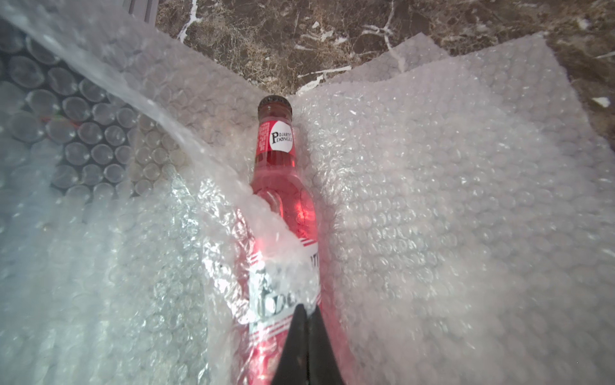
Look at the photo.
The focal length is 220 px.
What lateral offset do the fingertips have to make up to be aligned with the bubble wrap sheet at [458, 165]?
Right 0.12m
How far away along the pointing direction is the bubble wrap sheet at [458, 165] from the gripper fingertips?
Approximately 0.10m
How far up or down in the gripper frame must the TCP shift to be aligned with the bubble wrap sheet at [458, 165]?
Up 0.03m
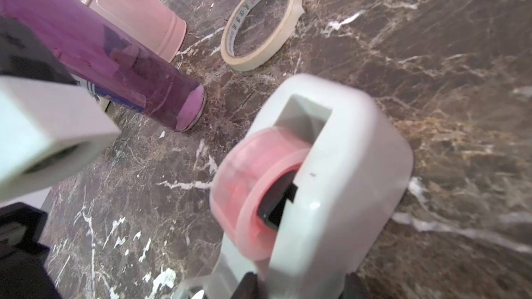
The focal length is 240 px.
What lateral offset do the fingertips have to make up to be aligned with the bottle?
Left 0.13m
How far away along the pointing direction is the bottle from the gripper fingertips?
Approximately 0.13m
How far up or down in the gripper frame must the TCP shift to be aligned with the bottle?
Up 0.05m
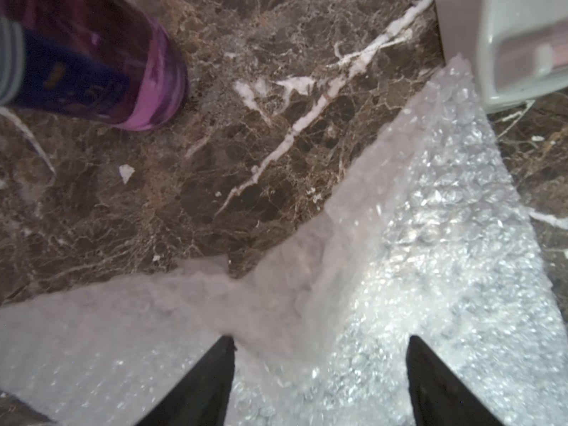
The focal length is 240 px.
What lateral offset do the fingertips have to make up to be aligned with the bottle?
Left 0.07m
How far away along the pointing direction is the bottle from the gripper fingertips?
Approximately 0.03m
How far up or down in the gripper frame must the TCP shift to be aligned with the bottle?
Up 0.09m
